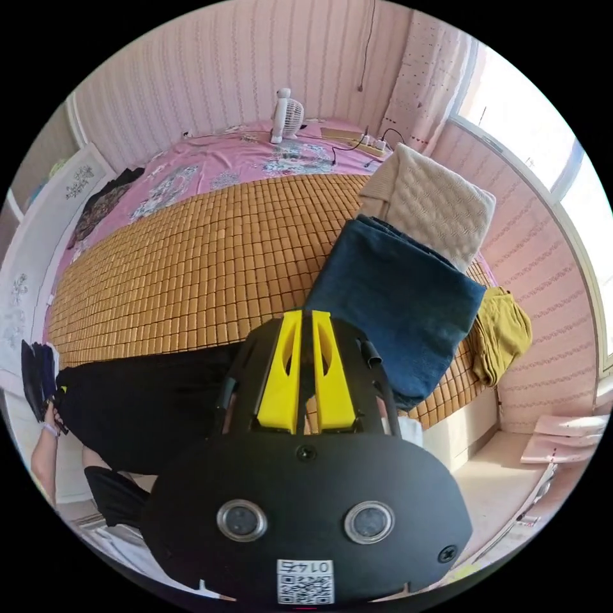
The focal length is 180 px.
Operator: Am I right that point (373, 191) is closer to the camera than point (400, 250), or not? Reply YES or NO.
Robot: NO
Operator: Which is more close to camera, point (186, 170) or point (384, 186)?
Robot: Point (384, 186) is nearer the lens.
Operator: From the camera, how far is point (425, 249) (inches)?
Robot: Looks like 10.2 inches.
Operator: i need the depth for point (402, 458)
(in inches)
Robot: 1.5 inches, roughly.
Operator: Camera-to-point (392, 262) range (inches)?
Robot: 10.5 inches or so.
